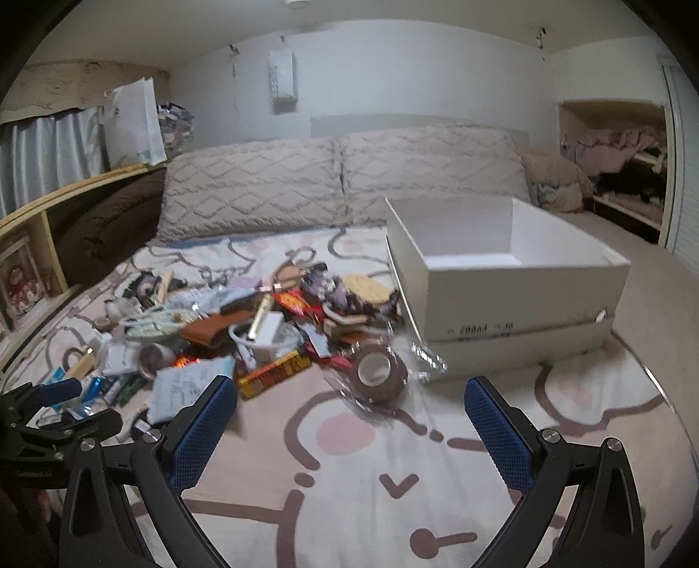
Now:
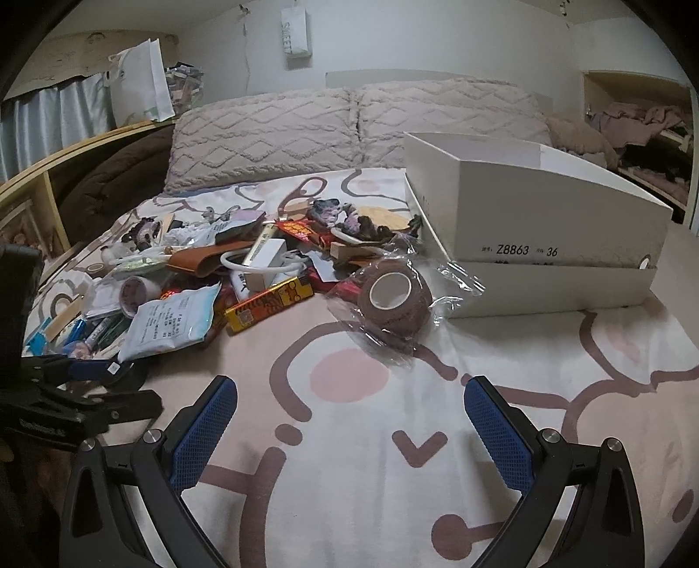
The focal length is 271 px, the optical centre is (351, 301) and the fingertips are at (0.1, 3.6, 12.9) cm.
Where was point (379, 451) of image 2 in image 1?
[371, 488]
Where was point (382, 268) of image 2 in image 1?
[367, 349]
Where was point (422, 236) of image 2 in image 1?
[400, 308]
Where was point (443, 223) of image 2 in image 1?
[417, 304]
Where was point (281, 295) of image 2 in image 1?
[285, 367]
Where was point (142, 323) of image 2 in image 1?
[166, 388]
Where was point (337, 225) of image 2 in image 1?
[327, 298]
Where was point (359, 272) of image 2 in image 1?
[348, 351]
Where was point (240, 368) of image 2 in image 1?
[259, 430]
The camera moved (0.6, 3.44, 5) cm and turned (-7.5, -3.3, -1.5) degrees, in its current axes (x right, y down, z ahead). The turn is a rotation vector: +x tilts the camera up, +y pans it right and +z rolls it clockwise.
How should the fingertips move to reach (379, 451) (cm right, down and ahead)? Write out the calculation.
In image 1: (371, 488)
Lens distortion: too large to triangulate
Estimated depth ≈ 11.3 cm
Right of the camera ≈ 1.3 cm
Down from the camera ≈ 7.1 cm
From the fingertips = (right, down, depth) - fingertips = (1.3, 7.1, 11.3) - (0.1, 3.6, 12.9) = (1.2, 3.5, -1.6) cm
Between the fingers? no
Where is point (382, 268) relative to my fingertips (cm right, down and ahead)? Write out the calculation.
In image 1: (367, 349)
Lens distortion: small
With the camera's turn undone = (367, 349) rotated by (7.5, 3.3, 1.5) degrees = (382, 314)
Disparity in y = 314 - 268 = 46 px
Pixels from centre = 314 - 301 = 13 px
Depth = (focal length × move down - pixels from centre × move ahead) / disparity = (271 × 3.44 - 13 × 5) / 46 = (932.24 - 65) / 46 = 867.24 / 46 = 18.9 cm
Right of the camera = (x - centre x) × depth / focal length = (382 - 351) × 18.9 / 271 = 2.2 cm
Down from the camera = (y - centre y) × depth / focal length = (268 - 301) × 18.9 / 271 = -2.3 cm
From the fingertips = (right, down, depth) - fingertips = (2.2, -2.3, 18.9) - (0.1, 3.6, 12.9) = (2.1, -5.9, 6.0) cm
Between the fingers? no
